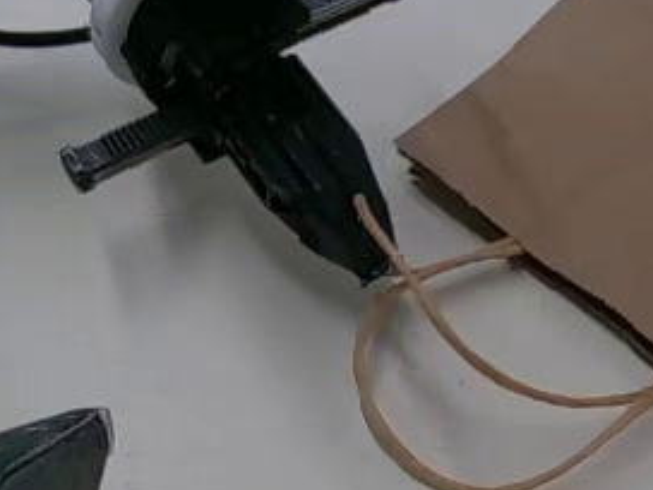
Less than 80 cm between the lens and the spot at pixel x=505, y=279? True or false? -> True.
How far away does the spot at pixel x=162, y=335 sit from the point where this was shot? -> 32.1 cm.
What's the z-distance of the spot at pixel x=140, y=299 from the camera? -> The camera is 33.4 cm from the spot at pixel x=140, y=299.
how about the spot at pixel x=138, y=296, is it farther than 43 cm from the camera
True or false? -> False.
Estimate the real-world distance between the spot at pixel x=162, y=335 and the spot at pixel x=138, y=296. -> About 2.1 cm, straight-line.
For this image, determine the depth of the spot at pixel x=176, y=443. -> The spot at pixel x=176, y=443 sits about 28.7 cm away.
